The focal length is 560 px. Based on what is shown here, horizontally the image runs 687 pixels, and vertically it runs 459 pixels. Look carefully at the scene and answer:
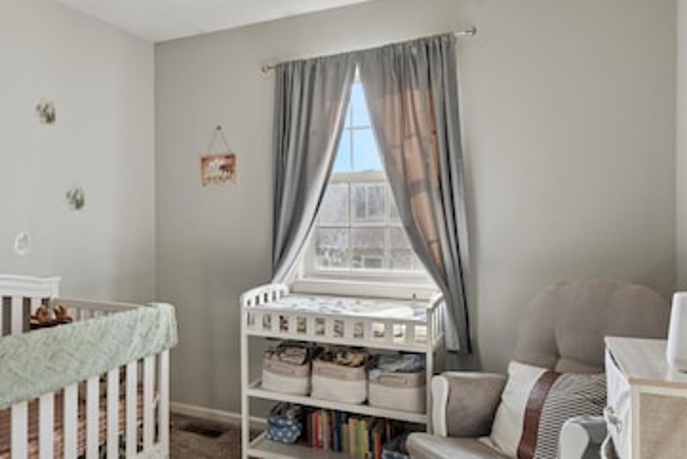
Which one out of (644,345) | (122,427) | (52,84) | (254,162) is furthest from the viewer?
(254,162)

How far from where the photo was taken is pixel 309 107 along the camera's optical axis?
9.91 ft

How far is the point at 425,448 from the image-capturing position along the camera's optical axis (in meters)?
2.14

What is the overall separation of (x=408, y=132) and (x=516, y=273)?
842mm

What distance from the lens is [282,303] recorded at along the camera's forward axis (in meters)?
2.91

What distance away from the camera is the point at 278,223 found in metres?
3.07

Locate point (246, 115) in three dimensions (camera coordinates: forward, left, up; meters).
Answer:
(3.23, 0.58, 0.67)

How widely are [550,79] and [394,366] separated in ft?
4.86

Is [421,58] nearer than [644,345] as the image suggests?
No

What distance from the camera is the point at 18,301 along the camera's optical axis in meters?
2.48

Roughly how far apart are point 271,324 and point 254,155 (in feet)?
3.44

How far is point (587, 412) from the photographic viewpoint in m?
2.02

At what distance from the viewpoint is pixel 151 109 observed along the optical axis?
3.42m

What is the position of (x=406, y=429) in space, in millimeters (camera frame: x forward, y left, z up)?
(2791, -285, -971)

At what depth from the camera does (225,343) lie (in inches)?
131

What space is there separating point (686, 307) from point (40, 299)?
258 centimetres

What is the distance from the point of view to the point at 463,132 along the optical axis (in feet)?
9.25

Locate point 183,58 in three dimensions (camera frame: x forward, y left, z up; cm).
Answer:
(337, 101, 107)

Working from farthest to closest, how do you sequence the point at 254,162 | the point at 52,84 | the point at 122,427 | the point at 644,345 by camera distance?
the point at 254,162, the point at 52,84, the point at 122,427, the point at 644,345

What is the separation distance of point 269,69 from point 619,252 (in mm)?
1975

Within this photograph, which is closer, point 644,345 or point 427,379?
point 644,345

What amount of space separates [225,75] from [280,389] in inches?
72.5
